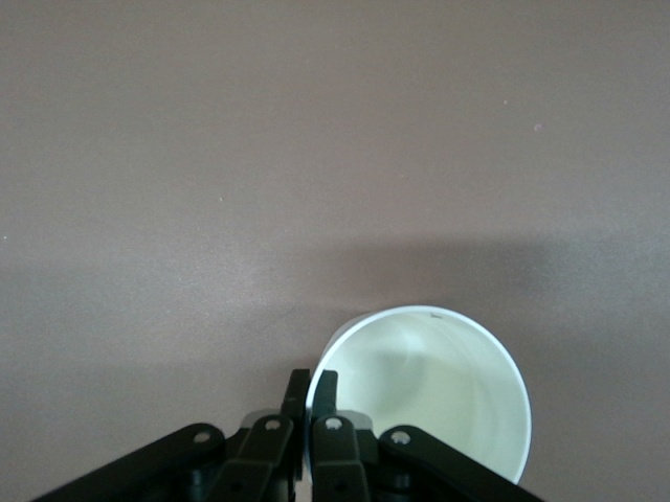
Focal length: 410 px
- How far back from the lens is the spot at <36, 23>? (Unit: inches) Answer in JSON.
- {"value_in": 9.1}
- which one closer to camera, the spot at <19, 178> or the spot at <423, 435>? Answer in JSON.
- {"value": "spot at <423, 435>"}
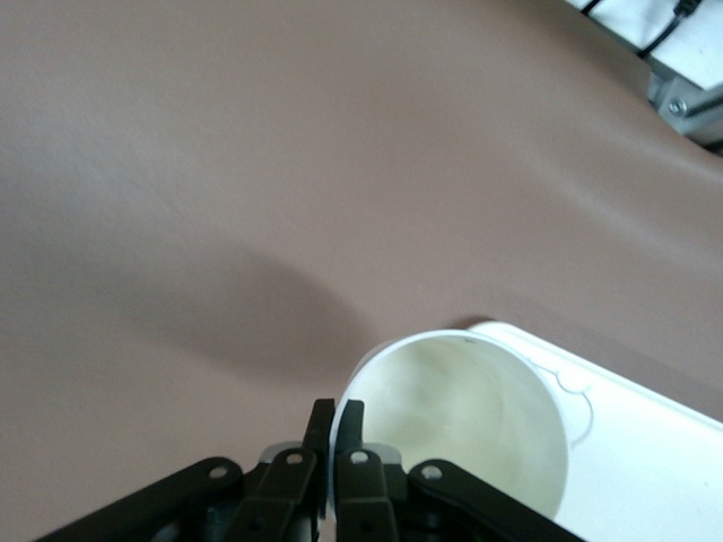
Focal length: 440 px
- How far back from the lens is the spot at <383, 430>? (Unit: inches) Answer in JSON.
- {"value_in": 8.2}
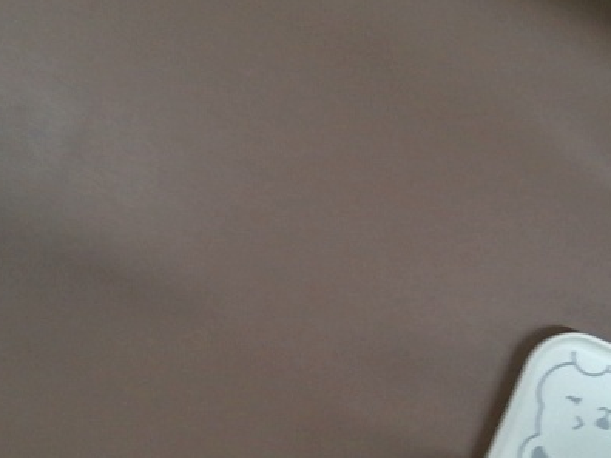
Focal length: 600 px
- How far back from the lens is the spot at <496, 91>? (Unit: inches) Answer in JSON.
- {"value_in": 15.7}
